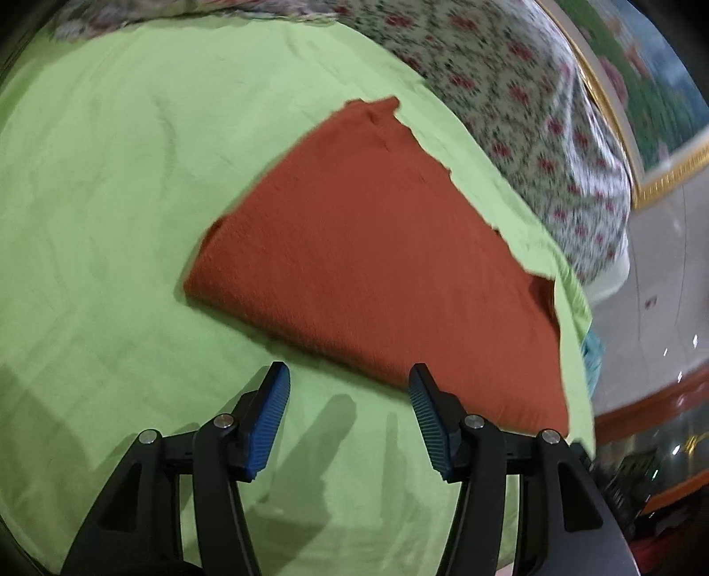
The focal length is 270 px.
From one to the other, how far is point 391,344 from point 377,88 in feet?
1.35

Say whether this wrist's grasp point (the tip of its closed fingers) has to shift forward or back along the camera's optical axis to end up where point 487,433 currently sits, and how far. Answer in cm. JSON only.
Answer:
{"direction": "back", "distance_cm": 6.4}

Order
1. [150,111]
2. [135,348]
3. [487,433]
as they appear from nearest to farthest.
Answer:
1. [487,433]
2. [135,348]
3. [150,111]

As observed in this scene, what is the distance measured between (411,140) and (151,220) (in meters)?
0.30

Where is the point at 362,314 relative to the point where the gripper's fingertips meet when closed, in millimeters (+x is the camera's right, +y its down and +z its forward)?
(7, -25, 28)

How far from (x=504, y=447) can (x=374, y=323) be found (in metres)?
0.11

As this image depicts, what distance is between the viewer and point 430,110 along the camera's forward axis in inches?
16.95

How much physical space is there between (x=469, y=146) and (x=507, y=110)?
13.1 centimetres

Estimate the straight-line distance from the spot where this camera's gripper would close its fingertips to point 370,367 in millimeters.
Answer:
27

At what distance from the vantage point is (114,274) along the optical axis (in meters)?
0.09

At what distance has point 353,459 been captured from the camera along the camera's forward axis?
0.442 feet

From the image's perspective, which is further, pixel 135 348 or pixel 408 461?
pixel 408 461

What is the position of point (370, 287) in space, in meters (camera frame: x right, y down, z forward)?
(0.013, -0.006, 0.169)

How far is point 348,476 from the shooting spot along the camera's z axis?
12.9 cm

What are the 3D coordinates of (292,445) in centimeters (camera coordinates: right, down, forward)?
(-2.8, 7.2, 11.8)

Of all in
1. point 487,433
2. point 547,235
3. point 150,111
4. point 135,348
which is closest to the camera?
point 487,433

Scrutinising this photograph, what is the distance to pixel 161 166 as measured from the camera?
11.8 cm

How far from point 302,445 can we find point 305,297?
7.6 centimetres

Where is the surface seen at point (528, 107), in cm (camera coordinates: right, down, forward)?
(36.8, -39.2, 37.3)

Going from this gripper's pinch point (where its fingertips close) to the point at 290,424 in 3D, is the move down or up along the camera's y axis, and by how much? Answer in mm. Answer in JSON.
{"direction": "down", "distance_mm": 27}

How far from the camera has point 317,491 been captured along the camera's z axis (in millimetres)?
116

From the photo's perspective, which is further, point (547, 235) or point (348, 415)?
point (547, 235)

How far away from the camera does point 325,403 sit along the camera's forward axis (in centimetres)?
13.8

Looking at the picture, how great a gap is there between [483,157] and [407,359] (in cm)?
52.2

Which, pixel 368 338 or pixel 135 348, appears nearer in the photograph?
pixel 135 348

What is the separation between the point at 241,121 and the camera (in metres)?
0.17

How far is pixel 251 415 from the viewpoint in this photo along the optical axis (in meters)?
0.08
